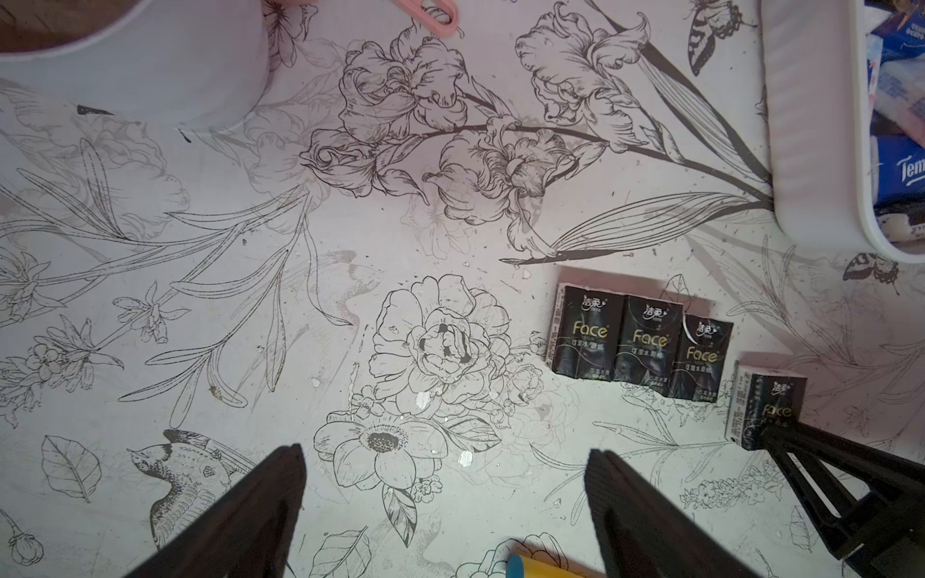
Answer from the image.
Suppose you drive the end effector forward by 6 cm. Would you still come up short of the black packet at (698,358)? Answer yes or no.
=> Yes
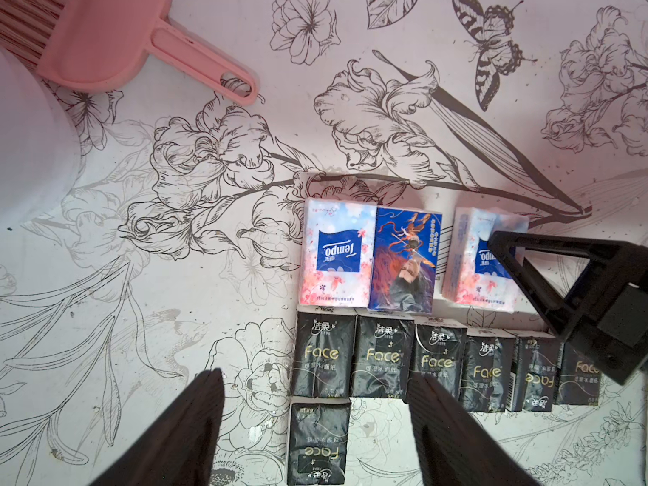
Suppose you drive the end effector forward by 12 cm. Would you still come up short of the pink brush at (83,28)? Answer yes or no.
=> Yes
